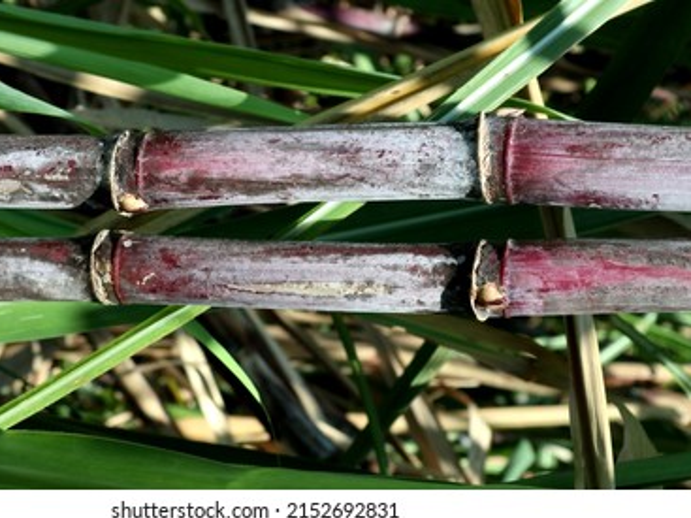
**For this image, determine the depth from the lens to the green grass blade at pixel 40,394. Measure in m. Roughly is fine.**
Around 0.86 meters.

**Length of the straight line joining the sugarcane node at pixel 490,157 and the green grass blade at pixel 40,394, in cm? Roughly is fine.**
Roughly 22 centimeters in a straight line.

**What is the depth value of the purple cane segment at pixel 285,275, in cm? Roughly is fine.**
Maybe 80 centimeters.

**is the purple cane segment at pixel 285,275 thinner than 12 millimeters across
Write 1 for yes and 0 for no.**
0

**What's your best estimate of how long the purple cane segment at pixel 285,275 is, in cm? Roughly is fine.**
I'd guess 15 centimeters.

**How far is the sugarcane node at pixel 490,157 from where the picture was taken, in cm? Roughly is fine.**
Approximately 78 centimeters.

